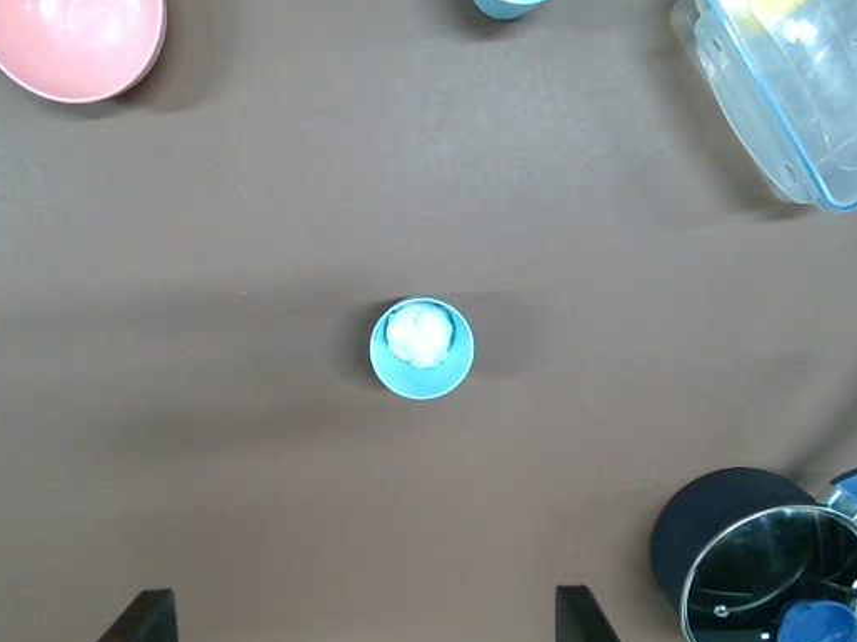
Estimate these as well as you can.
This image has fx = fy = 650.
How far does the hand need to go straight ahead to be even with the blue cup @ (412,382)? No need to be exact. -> Around 14 in
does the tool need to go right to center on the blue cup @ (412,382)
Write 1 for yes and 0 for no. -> 1
